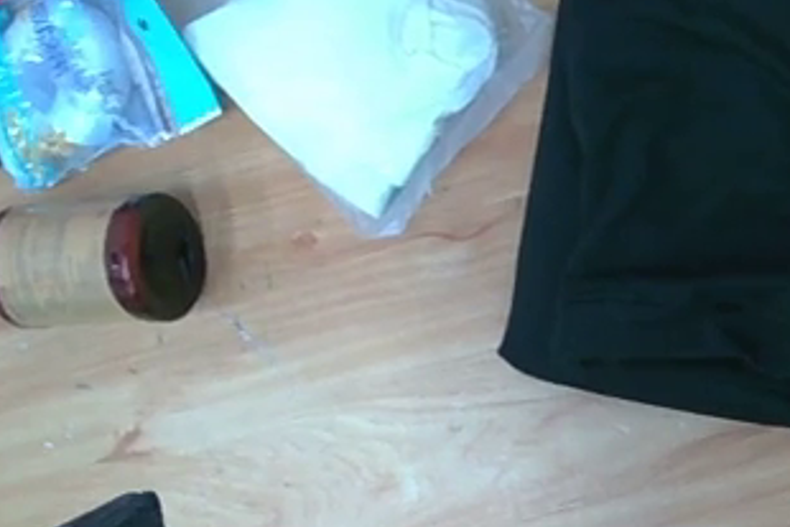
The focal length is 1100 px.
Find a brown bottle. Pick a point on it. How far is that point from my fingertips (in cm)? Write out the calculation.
Where the fingertips would meet: pixel (478, 520), depth ~ 14.9 cm
Brown bottle: pixel (93, 260), depth ~ 36.4 cm
Ahead = object depth - fingertip depth = 36.4 - 14.9 = 21.5 cm
Right of the fingertips ~ -13.7 cm
Down from the fingertips ~ -5.8 cm
Straight-line distance = sqrt(ahead**2 + right**2 + down**2) = sqrt(21.5**2 + (-13.7)**2 + (-5.8)**2) = 26.1 cm
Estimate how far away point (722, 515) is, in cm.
35.2
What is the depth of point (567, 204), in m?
0.33
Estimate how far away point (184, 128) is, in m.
0.39
